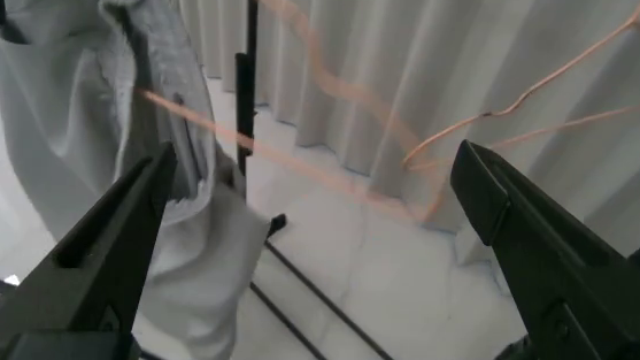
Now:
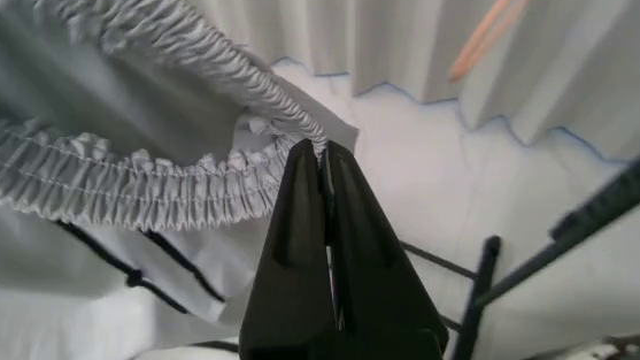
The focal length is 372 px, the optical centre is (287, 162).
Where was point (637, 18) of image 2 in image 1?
[612, 215]
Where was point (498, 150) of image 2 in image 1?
[479, 289]
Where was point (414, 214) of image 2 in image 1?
[388, 319]
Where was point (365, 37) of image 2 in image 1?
[393, 153]
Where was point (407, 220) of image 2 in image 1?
[380, 321]
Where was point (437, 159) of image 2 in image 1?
[423, 277]
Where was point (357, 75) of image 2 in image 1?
[377, 181]
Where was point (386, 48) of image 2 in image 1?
[408, 168]
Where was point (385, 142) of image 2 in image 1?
[382, 246]
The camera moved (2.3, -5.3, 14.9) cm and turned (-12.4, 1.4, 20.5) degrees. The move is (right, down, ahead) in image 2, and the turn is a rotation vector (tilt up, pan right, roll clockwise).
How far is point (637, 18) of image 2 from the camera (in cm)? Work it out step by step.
Same point in image 1: (612, 215)
Lens distortion: too large to triangulate
Estimated depth ≈ 78.1 cm
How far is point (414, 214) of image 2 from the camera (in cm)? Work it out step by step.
Same point in image 1: (388, 319)
Lens distortion: small
Corrected for the turn = (388, 319) rotated by (12.4, -1.4, -20.5) degrees = (405, 192)
Disparity in y = 192 - 214 = -22 px
Pixels from centre = 192 - 162 = 30 px
Depth = (focal length · move down - pixels from centre · move ahead) / disparity = (372 · (-5.3) - 30 · 14.9) / (-22) = (-1971.6 - 447) / (-22) = -2418.6 / (-22) = 109.9 cm
